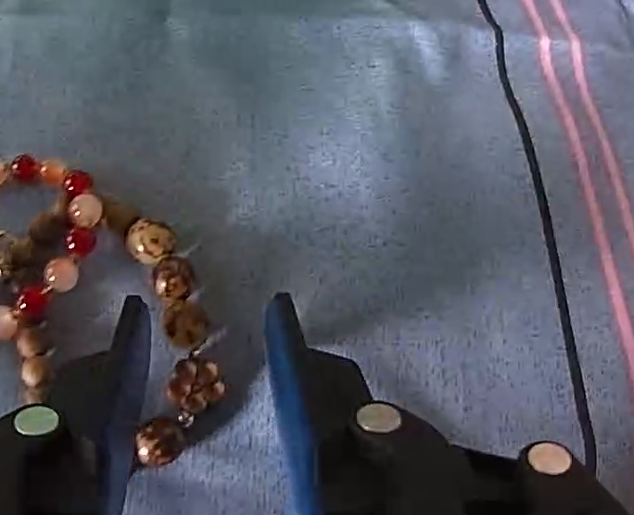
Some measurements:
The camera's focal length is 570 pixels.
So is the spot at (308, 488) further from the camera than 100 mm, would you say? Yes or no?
no
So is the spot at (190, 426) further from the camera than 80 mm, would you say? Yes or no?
yes
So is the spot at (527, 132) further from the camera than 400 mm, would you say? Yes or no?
no
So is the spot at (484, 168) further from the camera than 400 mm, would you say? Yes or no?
no
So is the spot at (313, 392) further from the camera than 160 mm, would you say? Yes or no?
no
